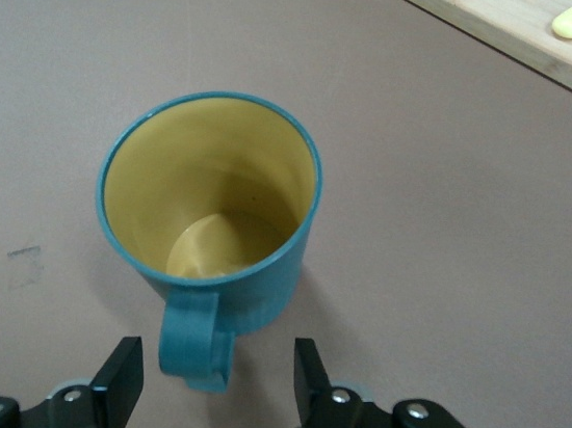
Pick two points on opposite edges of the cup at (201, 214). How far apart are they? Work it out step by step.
True size ≈ 10.8 cm
Edges: (160, 367), (235, 92)
Size in the image = sqrt((235 - 160)^2 + (367 - 92)^2) = 285 px
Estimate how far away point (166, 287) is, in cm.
13.7
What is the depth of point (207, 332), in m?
0.129
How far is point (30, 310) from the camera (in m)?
0.227
